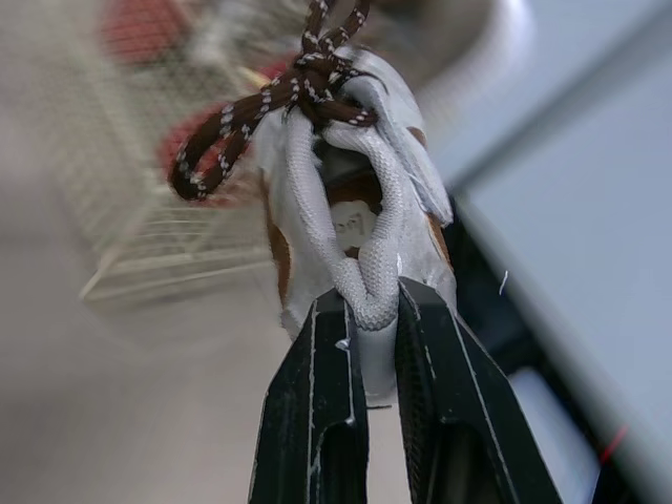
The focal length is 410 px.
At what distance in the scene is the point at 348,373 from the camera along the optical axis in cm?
6.5

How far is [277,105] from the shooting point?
0.110 meters

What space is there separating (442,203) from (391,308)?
0.047 meters

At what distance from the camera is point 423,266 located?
105 mm

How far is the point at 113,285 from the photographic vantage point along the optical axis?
27.2 centimetres

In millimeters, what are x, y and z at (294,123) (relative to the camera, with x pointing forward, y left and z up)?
(110, 11, 36)

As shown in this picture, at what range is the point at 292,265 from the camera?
0.110 m

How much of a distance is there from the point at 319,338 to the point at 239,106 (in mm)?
69

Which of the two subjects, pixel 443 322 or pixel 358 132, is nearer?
pixel 443 322

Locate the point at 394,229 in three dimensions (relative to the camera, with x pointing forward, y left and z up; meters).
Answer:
(0.095, -0.014, 0.006)

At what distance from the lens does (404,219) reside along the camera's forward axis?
0.101 meters

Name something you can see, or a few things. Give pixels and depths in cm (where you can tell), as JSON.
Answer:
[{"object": "white shoe", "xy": [411, 247], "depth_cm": 10.3}, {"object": "blurred basket", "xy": [158, 247]}]

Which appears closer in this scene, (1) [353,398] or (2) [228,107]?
(1) [353,398]

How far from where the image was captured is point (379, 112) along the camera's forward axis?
0.363ft

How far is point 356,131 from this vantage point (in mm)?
108

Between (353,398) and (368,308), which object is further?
(368,308)

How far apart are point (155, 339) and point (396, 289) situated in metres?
0.230

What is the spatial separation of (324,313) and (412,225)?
40 mm
